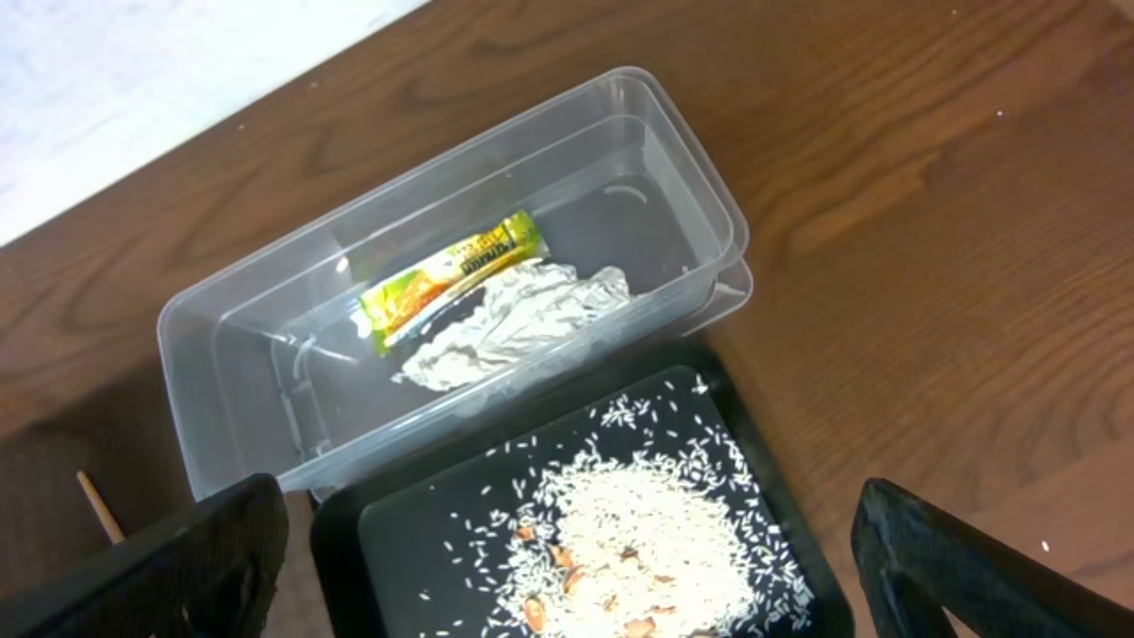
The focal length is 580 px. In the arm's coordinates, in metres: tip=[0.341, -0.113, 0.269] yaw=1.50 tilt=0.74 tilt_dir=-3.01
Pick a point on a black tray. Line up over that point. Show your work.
Black tray: at (383, 529)
Where the gripper would land: (646, 501)
Gap right in the picture ≈ -0.171 m
Gap up in the picture ≈ -0.019 m
Picture right, in the arm's axes = (cos(yaw), sin(yaw)) = (cos(1.50), sin(1.50)) = (0.071, 0.997)
Picture up, in the arm's axes = (-sin(yaw), cos(yaw)) = (-0.997, 0.071)
Move = gap right * picture right + gap up * picture up = -0.171 * (0.071, 0.997) + (-0.019) * (-0.997, 0.071) = (0.007, -0.172) m
Target = tip + move = (0.341, -0.113) + (0.007, -0.172) = (0.348, -0.285) m
Distance to move = sqrt(0.007^2 + (-0.172)^2) = 0.172 m
Lined up to begin with (within 0.02 m)? 0.172 >= 0.02, so no
